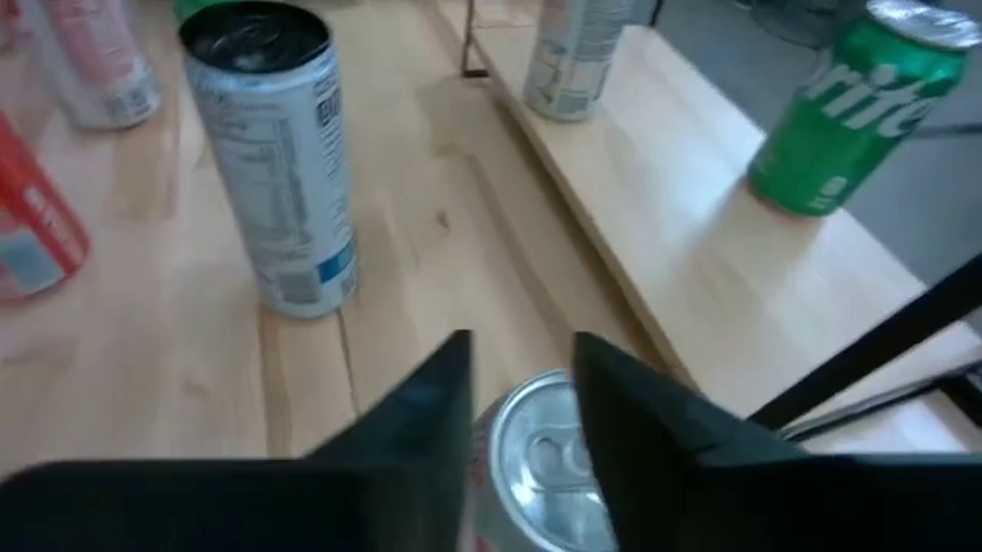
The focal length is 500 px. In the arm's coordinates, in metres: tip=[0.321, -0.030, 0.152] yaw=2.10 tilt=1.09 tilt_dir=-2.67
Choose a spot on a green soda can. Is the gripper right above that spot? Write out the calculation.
Green soda can: pixel (887, 71)
Going straight down, the gripper lands at: (514, 433)
Error right in the picture ≈ 0.200 m
Error up in the picture ≈ 0.193 m
Picture right, in the arm's axes = (cos(yaw), sin(yaw)) = (cos(2.10), sin(2.10)) = (-0.505, 0.863)
Picture up, in the arm's axes = (-sin(yaw), cos(yaw)) = (-0.863, -0.505)
Move = error right × picture right + error up × picture up = 0.200 × (-0.505, 0.863) + 0.193 × (-0.863, -0.505) = (-0.268, 0.075) m
Goal = tip + move = (0.321, -0.030) + (-0.268, 0.075) = (0.053, 0.045) m
Length of the move = √((-0.268)² + 0.075²) = 0.278 m
Lined up (within 0.02 m)? 0.278 ≥ 0.02, so no
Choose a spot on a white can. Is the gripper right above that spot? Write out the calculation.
White can: pixel (580, 23)
Going straight down, the gripper lands at: (514, 433)
Error right in the picture ≈ 0.050 m
Error up in the picture ≈ 0.270 m
Picture right, in the arm's axes = (cos(yaw), sin(yaw)) = (cos(2.10), sin(2.10)) = (-0.505, 0.863)
Picture up, in the arm's axes = (-sin(yaw), cos(yaw)) = (-0.863, -0.505)
Move = error right × picture right + error up × picture up = 0.050 × (-0.505, 0.863) + 0.270 × (-0.863, -0.505) = (-0.258, -0.093) m
Goal = tip + move = (0.321, -0.030) + (-0.258, -0.093) = (0.063, -0.123) m
Length of the move = √((-0.258)² + (-0.093)²) = 0.274 m
Lined up (within 0.02 m)? 0.274 ≥ 0.02, so no
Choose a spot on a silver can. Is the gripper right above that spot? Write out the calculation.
Silver can: pixel (261, 60)
Going straight down, the gripper lands at: (514, 433)
Error right in the picture ≈ -0.095 m
Error up in the picture ≈ 0.119 m
Picture right, in the arm's axes = (cos(yaw), sin(yaw)) = (cos(2.10), sin(2.10)) = (-0.505, 0.863)
Picture up, in the arm's axes = (-sin(yaw), cos(yaw)) = (-0.863, -0.505)
Move = error right × picture right + error up × picture up = -0.095 × (-0.505, 0.863) + 0.119 × (-0.863, -0.505) = (-0.055, -0.142) m
Goal = tip + move = (0.321, -0.030) + (-0.055, -0.142) = (0.266, -0.172) m
Length of the move = √((-0.055)² + (-0.142)²) = 0.152 m
Lined up (within 0.02 m)? 0.152 ≥ 0.02, so no
